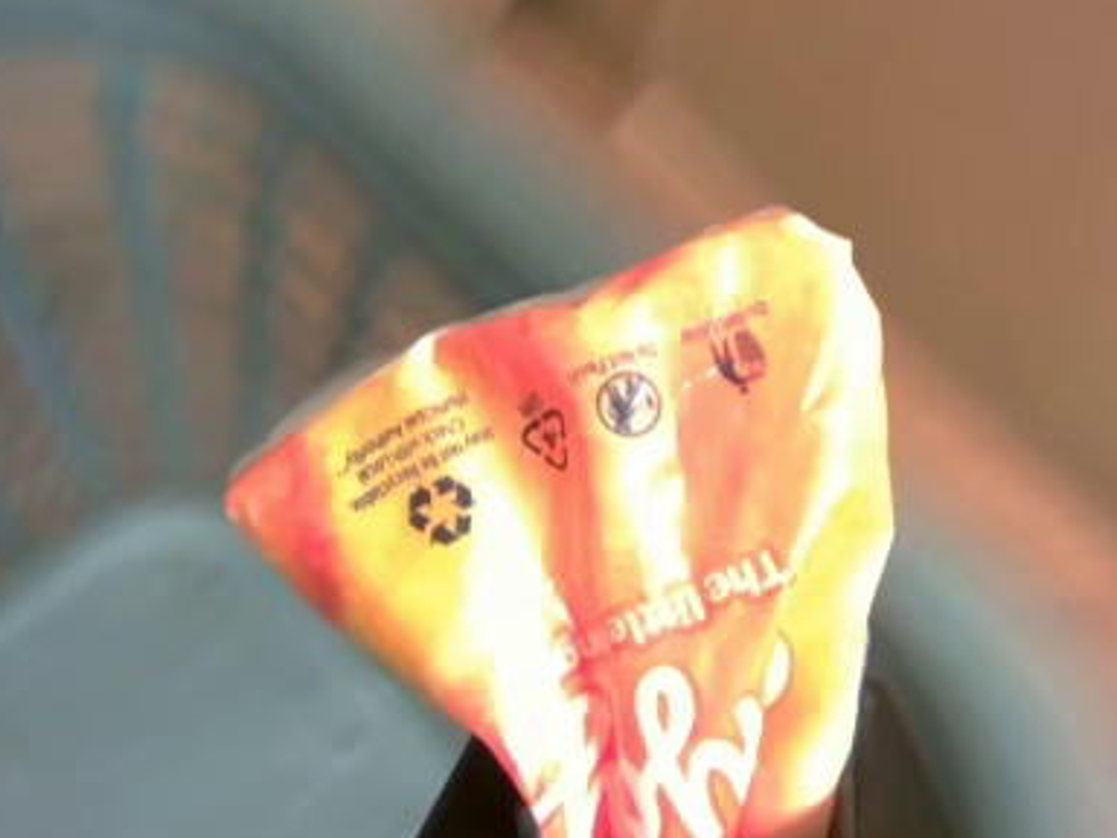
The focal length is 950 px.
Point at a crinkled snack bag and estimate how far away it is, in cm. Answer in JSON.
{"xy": [580, 510], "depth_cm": 7.4}
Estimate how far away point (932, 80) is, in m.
0.508
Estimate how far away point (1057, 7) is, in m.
0.443
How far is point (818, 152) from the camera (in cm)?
58.6
